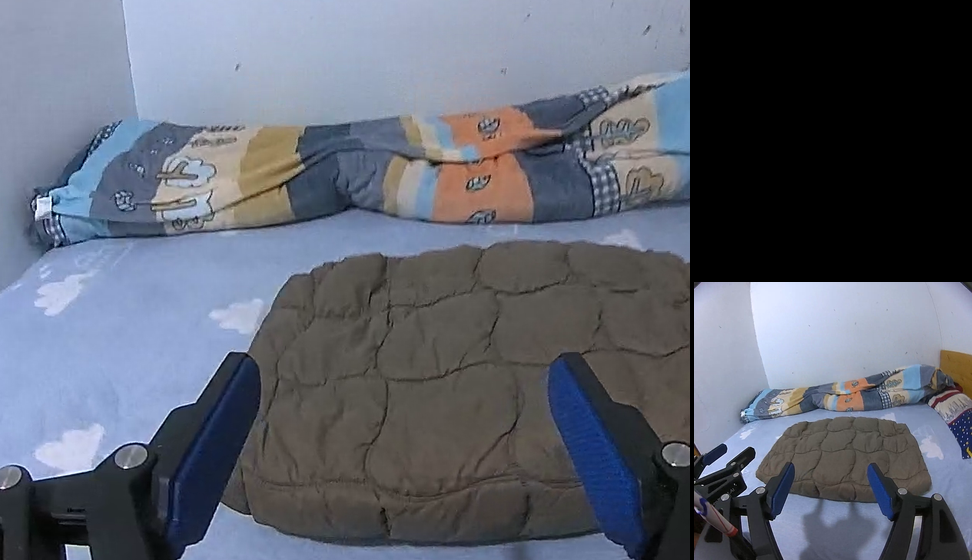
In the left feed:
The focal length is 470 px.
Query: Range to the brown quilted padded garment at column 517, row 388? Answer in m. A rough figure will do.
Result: Approximately 0.32 metres.
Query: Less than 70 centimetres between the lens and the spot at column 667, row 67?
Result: no
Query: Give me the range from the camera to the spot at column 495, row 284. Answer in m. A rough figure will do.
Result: I'd say 0.43 metres.
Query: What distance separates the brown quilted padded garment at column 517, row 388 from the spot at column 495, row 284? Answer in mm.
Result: About 135 millimetres apart.
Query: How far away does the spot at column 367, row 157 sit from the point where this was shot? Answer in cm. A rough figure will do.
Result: The camera is 83 centimetres from the spot at column 367, row 157.
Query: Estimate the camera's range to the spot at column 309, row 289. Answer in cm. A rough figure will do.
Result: 50 centimetres.
